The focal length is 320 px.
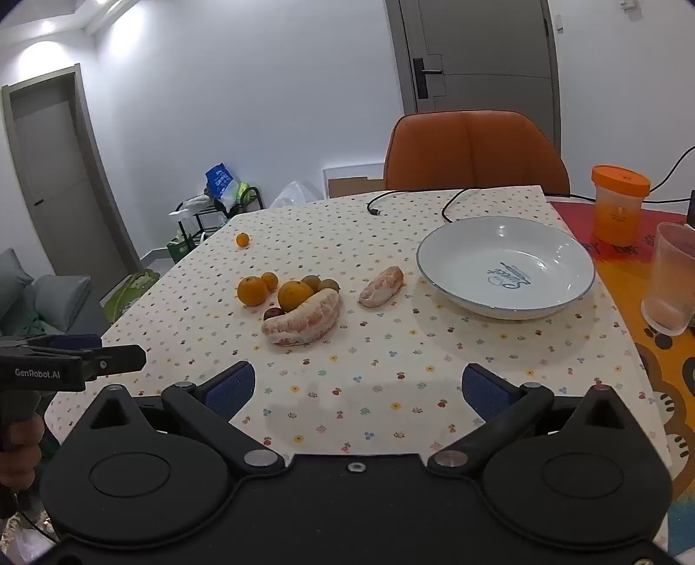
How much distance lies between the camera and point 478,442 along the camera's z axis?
0.061 m

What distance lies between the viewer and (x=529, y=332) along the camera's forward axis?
272mm

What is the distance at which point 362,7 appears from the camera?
122.1 cm

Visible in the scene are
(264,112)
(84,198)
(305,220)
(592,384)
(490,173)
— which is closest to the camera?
(592,384)

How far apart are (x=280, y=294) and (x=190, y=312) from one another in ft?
0.520

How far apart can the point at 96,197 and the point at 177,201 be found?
82.0 cm

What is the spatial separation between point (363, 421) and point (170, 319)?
31.3 cm

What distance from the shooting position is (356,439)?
0.715 feet

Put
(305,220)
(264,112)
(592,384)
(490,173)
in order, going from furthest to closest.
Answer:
(264,112)
(490,173)
(305,220)
(592,384)

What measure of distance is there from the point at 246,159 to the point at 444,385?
1992 mm

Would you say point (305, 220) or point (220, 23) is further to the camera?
point (220, 23)

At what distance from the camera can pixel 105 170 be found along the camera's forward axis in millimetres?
1951

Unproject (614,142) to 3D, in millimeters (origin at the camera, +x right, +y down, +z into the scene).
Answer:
(977, -551, 850)

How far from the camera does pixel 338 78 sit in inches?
58.58

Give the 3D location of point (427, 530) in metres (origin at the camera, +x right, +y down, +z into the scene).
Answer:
(0.011, 0.037, 0.038)

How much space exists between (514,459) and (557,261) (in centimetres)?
35.2

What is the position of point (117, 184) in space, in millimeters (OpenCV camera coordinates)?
(-2013, -868, 2083)

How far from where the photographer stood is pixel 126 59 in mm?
1507

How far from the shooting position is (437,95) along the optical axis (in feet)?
4.686

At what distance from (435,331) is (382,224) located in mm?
262

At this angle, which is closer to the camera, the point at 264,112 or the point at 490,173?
the point at 490,173

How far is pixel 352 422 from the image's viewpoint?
23.1 cm

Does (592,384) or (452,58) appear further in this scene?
(452,58)
